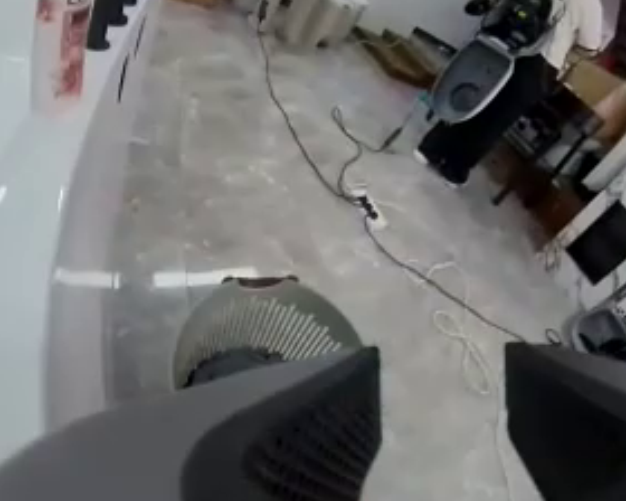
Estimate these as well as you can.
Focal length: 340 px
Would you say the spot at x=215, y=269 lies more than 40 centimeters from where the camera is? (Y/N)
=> Y
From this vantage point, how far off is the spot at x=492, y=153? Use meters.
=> ~2.082 meters
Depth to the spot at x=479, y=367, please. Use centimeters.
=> ~103.0 centimeters
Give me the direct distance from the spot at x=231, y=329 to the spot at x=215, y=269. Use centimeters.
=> ~28.5 centimeters
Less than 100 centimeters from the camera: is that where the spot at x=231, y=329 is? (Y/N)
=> Y
